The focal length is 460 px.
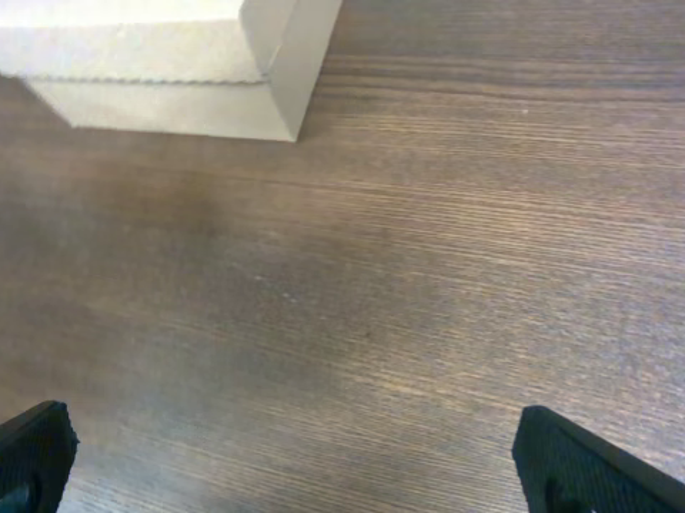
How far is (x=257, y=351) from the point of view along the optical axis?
0.831ft

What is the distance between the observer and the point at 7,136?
1.178ft

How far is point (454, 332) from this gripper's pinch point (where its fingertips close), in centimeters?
15.9

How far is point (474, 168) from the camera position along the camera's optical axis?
0.271 metres

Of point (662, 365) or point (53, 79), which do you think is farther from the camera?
point (53, 79)

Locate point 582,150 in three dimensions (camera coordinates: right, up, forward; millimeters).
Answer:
(129, 58, 263)

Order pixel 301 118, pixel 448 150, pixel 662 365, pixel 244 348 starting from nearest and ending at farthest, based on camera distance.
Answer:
1. pixel 662 365
2. pixel 244 348
3. pixel 448 150
4. pixel 301 118

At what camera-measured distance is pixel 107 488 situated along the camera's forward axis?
0.239m

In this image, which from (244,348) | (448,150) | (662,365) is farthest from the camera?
(448,150)

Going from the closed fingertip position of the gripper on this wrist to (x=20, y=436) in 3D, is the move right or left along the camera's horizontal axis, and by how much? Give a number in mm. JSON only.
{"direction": "left", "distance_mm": 44}

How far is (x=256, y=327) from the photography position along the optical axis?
0.258 meters

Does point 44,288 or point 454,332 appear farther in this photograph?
point 44,288

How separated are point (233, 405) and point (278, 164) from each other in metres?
0.150

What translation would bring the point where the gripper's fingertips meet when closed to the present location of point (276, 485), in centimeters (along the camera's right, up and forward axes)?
(-2.3, -7.9, 13.2)

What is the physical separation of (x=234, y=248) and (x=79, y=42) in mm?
144

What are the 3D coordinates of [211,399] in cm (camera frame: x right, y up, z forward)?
(-7.2, -7.9, 24.7)

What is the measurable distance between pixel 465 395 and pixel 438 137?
14.8 cm

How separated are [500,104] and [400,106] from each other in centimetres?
5.8

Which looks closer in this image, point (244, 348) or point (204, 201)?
point (244, 348)

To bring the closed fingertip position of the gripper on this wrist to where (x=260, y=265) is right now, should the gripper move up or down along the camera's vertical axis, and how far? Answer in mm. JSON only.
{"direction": "up", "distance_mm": 29}

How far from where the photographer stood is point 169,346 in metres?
0.263

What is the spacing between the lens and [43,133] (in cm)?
35.2

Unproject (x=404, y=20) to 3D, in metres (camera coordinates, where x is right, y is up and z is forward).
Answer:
(0.042, 0.162, 0.321)

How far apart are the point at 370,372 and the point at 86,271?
20.0cm

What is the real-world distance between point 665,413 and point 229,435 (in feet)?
0.660

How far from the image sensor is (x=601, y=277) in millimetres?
237

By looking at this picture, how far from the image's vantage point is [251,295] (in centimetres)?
26.6
